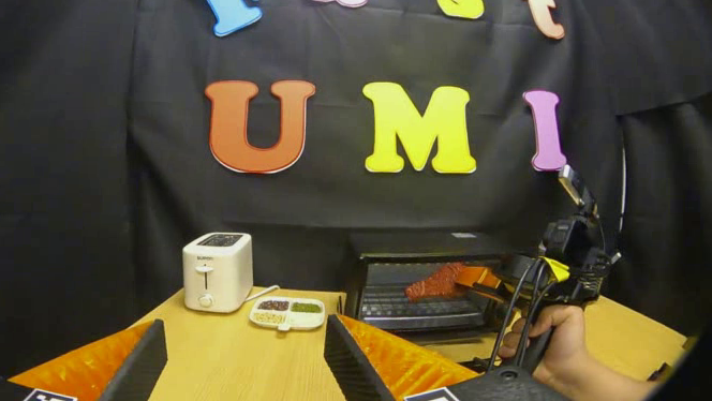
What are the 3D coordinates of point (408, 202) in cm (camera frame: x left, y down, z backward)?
(-14.7, 0.6, -95.6)

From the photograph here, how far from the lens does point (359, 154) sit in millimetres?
942

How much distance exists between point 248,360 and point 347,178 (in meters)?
0.598

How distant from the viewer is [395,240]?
67.7cm

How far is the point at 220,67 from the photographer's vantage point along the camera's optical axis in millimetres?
885

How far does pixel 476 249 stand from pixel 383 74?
0.640 meters

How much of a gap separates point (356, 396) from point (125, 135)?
0.930 metres

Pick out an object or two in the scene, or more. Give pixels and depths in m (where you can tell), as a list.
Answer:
- meat (434,283)
- white toaster (217,271): 0.615 m

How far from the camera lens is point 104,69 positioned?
0.644 meters

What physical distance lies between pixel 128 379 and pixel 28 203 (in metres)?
0.733

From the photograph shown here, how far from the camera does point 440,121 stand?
97.4 centimetres

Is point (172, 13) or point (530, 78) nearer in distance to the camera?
point (172, 13)

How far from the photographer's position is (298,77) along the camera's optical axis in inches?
36.34

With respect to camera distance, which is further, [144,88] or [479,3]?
[479,3]

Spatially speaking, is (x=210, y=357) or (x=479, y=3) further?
(x=479, y=3)

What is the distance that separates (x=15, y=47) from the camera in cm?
37.9

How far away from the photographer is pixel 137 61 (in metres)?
0.762

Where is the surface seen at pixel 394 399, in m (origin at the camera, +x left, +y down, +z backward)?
(-0.016, 0.065, -0.085)
